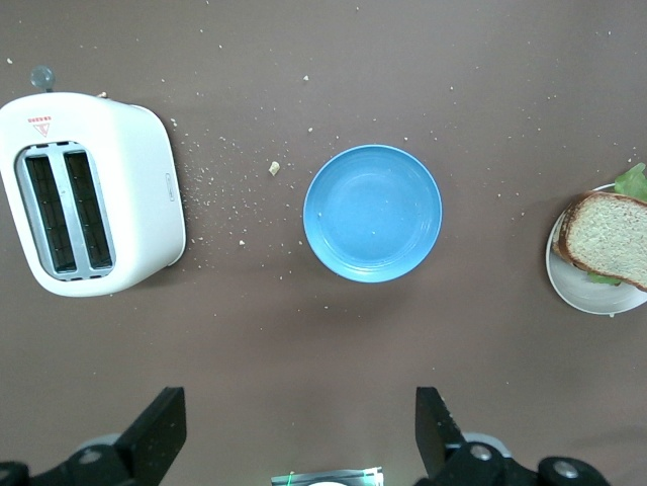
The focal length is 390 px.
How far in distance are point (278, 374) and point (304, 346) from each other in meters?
0.065

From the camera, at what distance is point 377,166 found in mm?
557

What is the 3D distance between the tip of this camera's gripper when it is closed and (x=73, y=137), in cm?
39.1

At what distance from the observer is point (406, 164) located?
55.0 centimetres

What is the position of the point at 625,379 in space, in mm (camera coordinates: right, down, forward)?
(489, 216, 636)

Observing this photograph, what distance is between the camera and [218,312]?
0.617 m

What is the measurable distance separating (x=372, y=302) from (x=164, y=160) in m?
0.364

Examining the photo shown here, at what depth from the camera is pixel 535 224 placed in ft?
1.918

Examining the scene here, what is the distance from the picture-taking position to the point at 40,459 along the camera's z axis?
677mm

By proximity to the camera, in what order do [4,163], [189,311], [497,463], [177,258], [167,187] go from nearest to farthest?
[497,463], [4,163], [167,187], [177,258], [189,311]

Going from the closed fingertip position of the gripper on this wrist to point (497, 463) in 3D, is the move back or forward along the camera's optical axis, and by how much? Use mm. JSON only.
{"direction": "back", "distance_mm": 65}

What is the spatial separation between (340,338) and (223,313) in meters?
0.188

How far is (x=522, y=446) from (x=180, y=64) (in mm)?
810

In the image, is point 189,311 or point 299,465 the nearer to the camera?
point 189,311

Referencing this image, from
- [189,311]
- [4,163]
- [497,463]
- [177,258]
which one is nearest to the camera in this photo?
[497,463]

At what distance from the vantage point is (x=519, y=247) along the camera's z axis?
1.943ft

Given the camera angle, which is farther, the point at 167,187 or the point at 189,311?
the point at 189,311

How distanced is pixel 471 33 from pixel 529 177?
0.217 meters

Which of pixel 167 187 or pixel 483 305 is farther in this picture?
pixel 483 305

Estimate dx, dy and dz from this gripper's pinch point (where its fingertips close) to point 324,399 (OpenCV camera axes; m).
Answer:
(0.006, 0.190, 0.484)

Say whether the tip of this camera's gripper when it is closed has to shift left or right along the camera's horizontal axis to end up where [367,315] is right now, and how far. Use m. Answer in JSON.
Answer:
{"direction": "right", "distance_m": 0.074}

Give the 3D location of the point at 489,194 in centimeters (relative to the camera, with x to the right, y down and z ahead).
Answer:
(24.0, -7.7, 57.6)

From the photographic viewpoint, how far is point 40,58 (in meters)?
0.539

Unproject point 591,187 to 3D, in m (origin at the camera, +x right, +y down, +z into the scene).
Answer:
(0.391, -0.088, 0.573)

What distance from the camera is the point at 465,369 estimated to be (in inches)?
24.98

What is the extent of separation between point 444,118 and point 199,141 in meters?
0.351

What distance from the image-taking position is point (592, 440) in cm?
66.0
